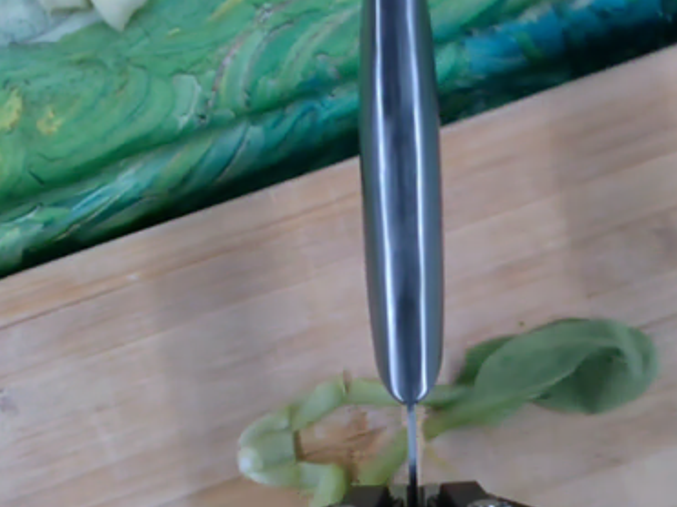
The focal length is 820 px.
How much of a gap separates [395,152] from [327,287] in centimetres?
14.2

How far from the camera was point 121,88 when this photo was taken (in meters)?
0.338

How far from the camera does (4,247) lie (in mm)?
312

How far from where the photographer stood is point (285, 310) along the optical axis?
0.986 feet

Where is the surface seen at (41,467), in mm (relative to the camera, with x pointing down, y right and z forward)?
(77, -105, 305)

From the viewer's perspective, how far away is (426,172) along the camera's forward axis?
0.537ft

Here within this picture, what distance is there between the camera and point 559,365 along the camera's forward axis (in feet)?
0.910

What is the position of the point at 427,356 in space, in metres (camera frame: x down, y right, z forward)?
(0.021, 0.018, 0.169)

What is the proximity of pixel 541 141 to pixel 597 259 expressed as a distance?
4.8 centimetres

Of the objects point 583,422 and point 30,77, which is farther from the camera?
point 30,77

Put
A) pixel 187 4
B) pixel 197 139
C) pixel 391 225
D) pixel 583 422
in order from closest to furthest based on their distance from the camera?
pixel 391 225 < pixel 583 422 < pixel 197 139 < pixel 187 4

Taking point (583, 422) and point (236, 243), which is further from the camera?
point (236, 243)

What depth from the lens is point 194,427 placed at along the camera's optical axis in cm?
30.0

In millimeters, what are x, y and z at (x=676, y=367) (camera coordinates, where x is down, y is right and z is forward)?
(40, 119, 281)

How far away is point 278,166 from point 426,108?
0.495 feet

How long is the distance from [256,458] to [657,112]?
7.50 inches

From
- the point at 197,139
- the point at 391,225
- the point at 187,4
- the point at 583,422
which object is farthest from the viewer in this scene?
the point at 187,4

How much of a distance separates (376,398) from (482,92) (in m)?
0.120

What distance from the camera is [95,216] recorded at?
12.11 inches

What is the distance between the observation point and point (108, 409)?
304 millimetres

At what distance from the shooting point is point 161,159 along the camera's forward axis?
30.4cm

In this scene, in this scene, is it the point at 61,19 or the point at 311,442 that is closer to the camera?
the point at 311,442
